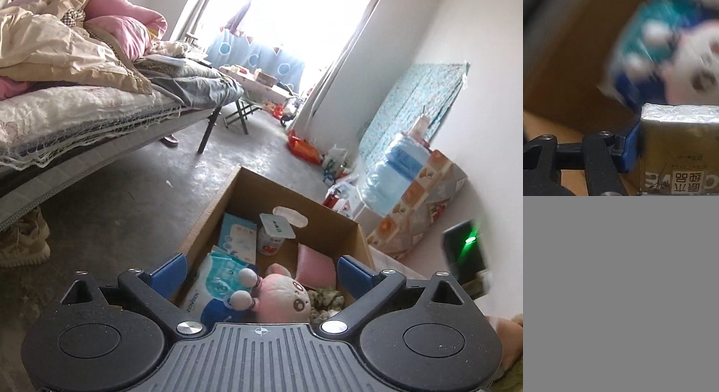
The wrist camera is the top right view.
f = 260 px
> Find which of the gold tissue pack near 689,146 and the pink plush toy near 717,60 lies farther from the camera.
pink plush toy
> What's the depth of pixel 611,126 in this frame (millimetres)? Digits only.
328
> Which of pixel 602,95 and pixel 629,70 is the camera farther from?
pixel 602,95
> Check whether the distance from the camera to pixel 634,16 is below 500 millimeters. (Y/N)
Y.
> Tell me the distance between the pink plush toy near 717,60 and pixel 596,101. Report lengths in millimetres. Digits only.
173
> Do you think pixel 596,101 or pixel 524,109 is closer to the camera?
pixel 524,109
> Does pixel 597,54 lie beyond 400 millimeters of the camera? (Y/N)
N.
